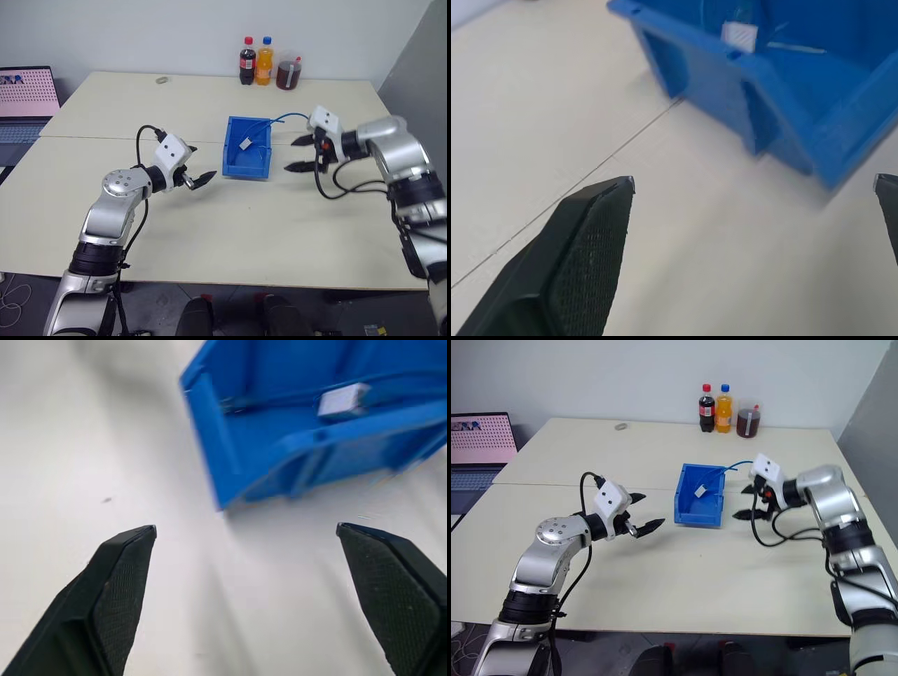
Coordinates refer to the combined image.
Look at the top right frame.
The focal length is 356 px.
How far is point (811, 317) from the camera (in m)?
0.159
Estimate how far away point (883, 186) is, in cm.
9.8
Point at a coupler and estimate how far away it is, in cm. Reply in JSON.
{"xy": [737, 33], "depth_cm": 25.5}
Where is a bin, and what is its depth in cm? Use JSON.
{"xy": [861, 110], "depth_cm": 18.1}
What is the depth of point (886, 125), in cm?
18.7
